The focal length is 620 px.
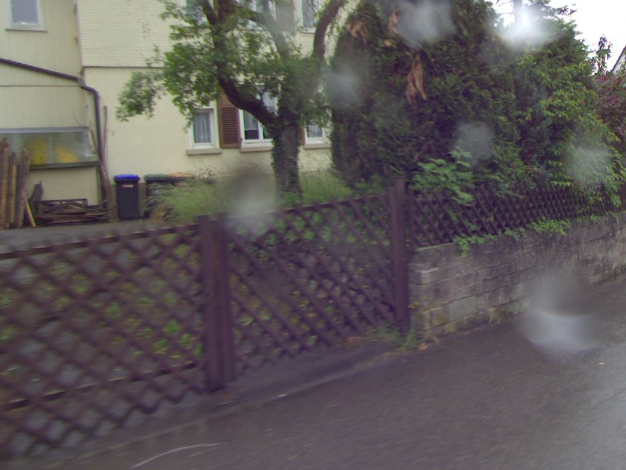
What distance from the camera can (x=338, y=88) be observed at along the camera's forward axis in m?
7.44

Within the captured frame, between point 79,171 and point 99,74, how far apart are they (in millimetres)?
2319

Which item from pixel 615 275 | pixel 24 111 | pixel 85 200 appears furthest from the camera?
pixel 24 111

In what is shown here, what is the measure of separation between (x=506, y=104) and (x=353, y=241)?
2.65 meters

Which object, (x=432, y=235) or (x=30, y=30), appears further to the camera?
(x=30, y=30)

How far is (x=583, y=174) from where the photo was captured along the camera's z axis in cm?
799

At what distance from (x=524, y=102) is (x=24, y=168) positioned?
11695mm

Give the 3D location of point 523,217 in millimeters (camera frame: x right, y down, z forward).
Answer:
(2624, -200, 7478)

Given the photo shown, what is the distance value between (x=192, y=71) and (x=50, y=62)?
986 centimetres

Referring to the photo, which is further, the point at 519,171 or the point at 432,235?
the point at 519,171

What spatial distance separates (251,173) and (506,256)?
4.95m

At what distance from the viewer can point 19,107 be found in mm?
16673

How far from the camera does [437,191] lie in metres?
6.23

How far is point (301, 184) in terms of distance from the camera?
10.6 meters

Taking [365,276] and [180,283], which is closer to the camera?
[365,276]

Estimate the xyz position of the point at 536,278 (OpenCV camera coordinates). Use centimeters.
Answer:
(279, 53, 748)

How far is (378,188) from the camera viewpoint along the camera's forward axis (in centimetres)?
677

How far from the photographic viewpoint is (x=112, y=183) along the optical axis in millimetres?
16235

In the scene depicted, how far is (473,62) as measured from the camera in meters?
6.95

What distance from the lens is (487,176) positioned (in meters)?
7.26

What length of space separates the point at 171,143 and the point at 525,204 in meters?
10.9

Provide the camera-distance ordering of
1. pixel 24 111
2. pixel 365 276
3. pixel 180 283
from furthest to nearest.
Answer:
pixel 24 111, pixel 180 283, pixel 365 276

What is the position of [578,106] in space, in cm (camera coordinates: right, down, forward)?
(375, -173, 824)
